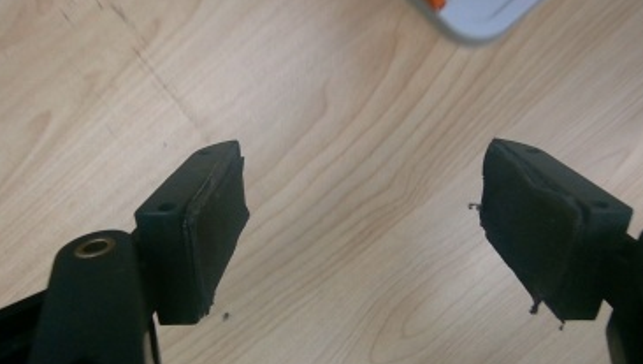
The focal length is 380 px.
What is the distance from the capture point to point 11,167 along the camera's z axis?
22.8 centimetres

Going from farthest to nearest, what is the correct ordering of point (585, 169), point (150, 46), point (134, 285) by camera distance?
point (150, 46) > point (585, 169) > point (134, 285)

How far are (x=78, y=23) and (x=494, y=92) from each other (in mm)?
245

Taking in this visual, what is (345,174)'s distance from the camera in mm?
207

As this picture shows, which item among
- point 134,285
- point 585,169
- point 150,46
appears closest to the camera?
point 134,285

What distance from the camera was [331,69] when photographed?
21.3cm

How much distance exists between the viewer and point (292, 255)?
8.12 inches

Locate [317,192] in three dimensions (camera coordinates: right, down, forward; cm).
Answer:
(-0.2, 0.6, 20.8)

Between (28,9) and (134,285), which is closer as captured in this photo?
(134,285)

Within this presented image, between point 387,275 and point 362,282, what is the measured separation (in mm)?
13

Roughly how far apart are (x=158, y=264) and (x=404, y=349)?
159mm

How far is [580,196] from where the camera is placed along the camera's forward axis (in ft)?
0.234

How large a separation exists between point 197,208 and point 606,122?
0.709 feet

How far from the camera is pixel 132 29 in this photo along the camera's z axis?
227mm

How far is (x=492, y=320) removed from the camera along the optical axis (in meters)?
0.193

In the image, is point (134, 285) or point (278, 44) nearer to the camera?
point (134, 285)

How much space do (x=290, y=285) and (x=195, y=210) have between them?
0.139 m

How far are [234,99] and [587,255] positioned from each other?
0.616 ft

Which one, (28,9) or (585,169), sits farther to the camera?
(28,9)

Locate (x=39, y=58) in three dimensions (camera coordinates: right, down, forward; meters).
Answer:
(-0.167, -0.073, 0.232)

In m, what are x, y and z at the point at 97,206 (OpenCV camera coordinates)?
(-0.126, 0.014, 0.220)

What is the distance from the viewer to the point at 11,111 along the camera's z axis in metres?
0.231

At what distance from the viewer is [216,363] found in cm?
20.6
